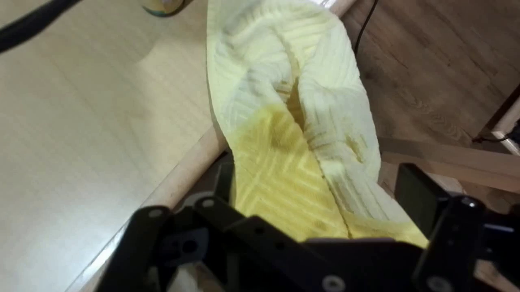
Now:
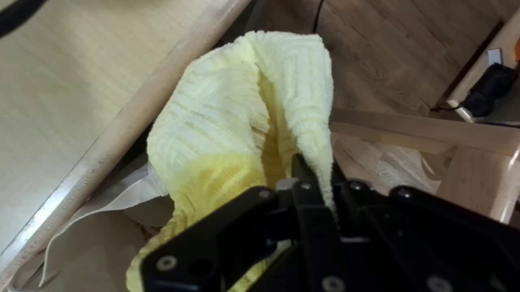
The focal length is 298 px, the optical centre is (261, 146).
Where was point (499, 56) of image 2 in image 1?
out of view
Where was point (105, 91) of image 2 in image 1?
[189, 118]
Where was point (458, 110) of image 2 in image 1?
[504, 142]
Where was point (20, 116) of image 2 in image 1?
[111, 139]
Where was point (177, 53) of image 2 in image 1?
hidden
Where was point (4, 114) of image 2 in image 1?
[97, 137]
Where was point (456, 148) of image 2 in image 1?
out of view
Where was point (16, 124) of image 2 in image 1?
[107, 147]
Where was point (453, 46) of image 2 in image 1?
[496, 76]
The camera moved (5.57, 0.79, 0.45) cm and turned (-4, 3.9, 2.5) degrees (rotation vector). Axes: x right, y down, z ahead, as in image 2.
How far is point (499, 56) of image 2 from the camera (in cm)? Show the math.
Same point in image 1: out of view, so can't triangulate
Depth by eye: about 110.8 cm
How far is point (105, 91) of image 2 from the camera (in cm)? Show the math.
Same point in image 1: (189, 118)
Lens distortion: small
Corrected for the turn = (189, 118) rotated by (4, -3.9, -2.5) degrees = (165, 100)
Disparity in x = 165 - 105 = 60 px
Pixels from centre = 165 - 261 = -96 px
Depth = (focal length * move right - pixels from centre * move ahead) / disparity = (298 * 5.57 - (-96) * 0.45) / 60 = (1659.86 - (-43.2)) / 60 = 1703.06 / 60 = 28.4 cm
